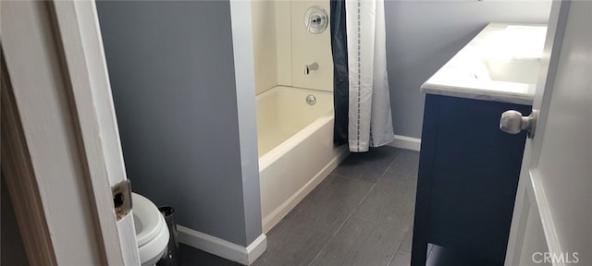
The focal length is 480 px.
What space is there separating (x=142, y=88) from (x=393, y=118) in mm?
1774

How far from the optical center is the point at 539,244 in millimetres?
907

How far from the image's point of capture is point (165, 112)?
78.8 inches

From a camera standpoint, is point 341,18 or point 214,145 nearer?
point 214,145

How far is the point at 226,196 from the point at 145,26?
76 centimetres

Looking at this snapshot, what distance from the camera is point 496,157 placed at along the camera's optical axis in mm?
1635

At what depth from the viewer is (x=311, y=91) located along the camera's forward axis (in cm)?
324

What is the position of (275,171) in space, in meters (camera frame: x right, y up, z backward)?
(-0.10, -0.18, -2.29)

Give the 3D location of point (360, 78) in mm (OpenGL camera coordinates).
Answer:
(368, 315, -2730)

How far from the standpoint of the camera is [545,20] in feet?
8.50

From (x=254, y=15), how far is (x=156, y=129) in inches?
47.9

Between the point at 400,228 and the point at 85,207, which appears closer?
the point at 85,207

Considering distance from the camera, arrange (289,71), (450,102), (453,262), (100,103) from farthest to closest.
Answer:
1. (289,71)
2. (453,262)
3. (450,102)
4. (100,103)

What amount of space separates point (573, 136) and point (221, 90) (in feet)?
4.23

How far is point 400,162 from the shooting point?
3016mm

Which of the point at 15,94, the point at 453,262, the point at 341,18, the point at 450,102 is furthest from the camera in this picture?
the point at 341,18

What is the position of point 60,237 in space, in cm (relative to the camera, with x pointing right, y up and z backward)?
(-31, -14, -63)

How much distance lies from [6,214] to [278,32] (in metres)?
2.74

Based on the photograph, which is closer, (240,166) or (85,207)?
(85,207)

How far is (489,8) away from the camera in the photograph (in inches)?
106

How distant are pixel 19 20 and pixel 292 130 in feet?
9.03

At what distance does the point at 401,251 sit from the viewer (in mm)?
2129

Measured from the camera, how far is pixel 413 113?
10.3 feet
